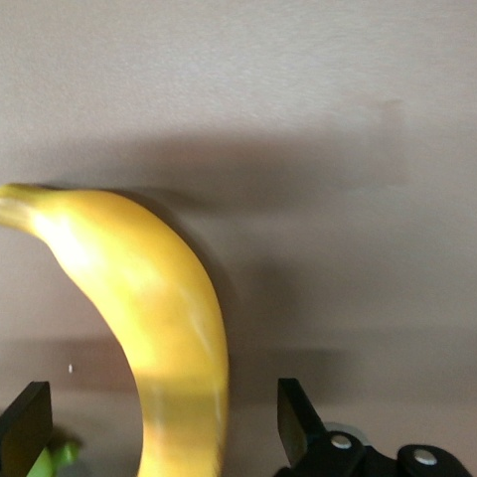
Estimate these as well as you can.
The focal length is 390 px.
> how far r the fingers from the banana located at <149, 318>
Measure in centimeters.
The straight-line distance between the gripper tips and the banana located at <149, 318> is 5.3 cm.
